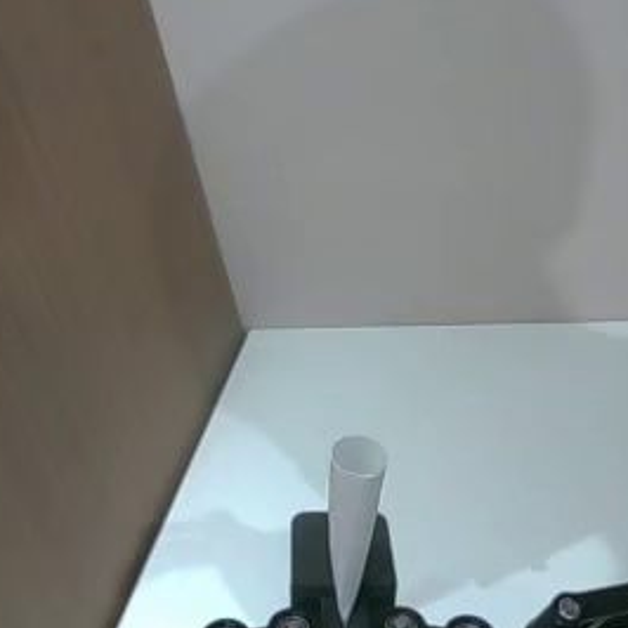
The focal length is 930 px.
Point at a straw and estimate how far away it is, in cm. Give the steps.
Location: (362, 494)
Edges: (341, 617), (361, 438)
Apparent span = √((361 - 341)² + (617 - 438)²) = 180 px
True span ≈ 3.0 cm
Depth = focal length · true span / apparent span = 930 · 3.0 / 180 = 15.5 cm
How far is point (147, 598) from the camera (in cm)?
54.5
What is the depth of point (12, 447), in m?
0.442
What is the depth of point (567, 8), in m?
0.544
